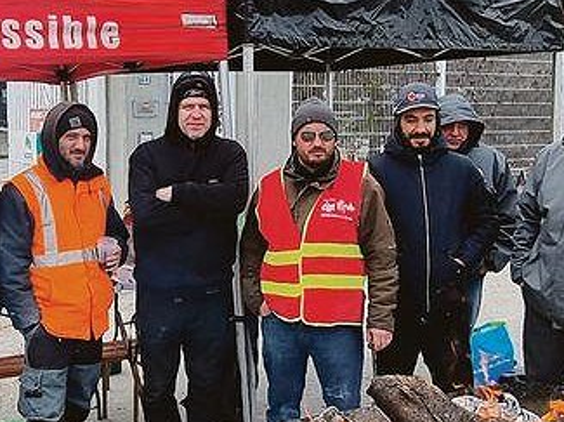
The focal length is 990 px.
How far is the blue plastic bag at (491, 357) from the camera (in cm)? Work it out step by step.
Opposite edges: (493, 320), (493, 385)
Real span ≈ 35.4 cm
Span in the image = 385 - 320 = 65 px
Depth = focal length · real span / span in the image = 990 · 35.4 / 65 = 539.2 cm
